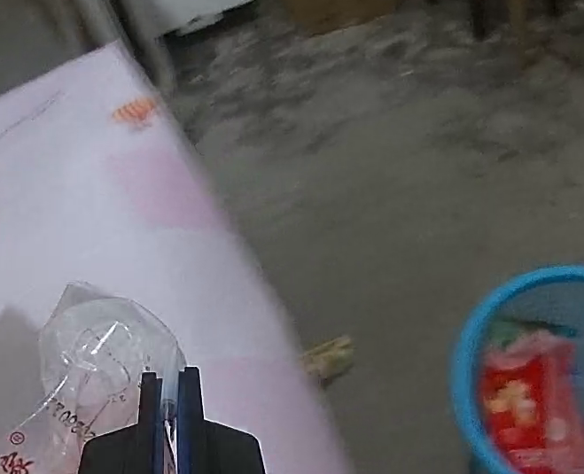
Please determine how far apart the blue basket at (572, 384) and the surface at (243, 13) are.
147.1 cm

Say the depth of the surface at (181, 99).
136.0 cm

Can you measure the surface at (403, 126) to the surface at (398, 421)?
60.9 cm

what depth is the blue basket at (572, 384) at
51.9 cm

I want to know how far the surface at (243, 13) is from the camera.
163.3 cm

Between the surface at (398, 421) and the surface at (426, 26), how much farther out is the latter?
64.2 cm

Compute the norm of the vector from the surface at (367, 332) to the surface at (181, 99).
84.9 cm

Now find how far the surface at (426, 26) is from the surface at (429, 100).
33.6 cm

